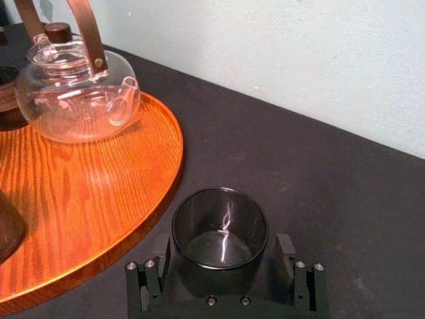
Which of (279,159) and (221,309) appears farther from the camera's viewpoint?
(279,159)

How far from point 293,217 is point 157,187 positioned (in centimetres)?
13.9

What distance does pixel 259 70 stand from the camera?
0.395 meters

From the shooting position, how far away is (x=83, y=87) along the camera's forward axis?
283 mm

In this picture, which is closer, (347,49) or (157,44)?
(347,49)

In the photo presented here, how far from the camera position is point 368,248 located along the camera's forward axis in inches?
8.98

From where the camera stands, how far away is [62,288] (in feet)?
0.630

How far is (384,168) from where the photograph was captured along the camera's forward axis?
0.302 metres

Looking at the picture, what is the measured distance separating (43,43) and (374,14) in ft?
1.221

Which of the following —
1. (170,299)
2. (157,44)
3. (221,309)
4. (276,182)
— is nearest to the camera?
(221,309)

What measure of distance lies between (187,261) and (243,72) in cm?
32.8

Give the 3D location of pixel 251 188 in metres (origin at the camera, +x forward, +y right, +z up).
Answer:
(0.278, 0.040, -0.027)

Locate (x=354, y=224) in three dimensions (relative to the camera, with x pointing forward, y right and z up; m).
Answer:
(0.247, 0.134, -0.058)

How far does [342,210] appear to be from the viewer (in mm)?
258

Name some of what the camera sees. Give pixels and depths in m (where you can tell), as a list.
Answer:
- dark smoky glass (220,233)
- clear teapot (72,92)
- round wooden tray (79,179): 0.281 m

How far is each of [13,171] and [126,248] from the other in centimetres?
17.8

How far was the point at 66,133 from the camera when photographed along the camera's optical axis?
300mm

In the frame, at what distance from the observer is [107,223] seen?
24.0 cm
